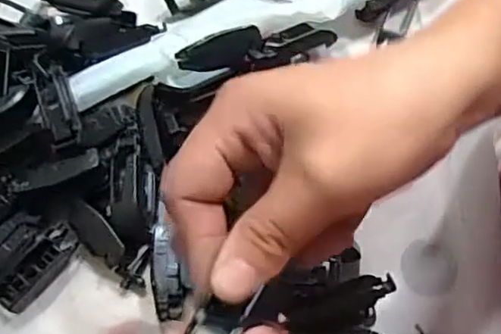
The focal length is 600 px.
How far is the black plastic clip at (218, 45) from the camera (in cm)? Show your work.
Edge pixels: (177, 63), (263, 41)
Physical size ≈ 5.1 cm
Size in pixels = sqrt((263 - 177)^2 + (63 - 41)^2) = 89 px
Depth = focal length * physical size / size in pixels = 600 * 5.1 / 89 = 34.4 cm
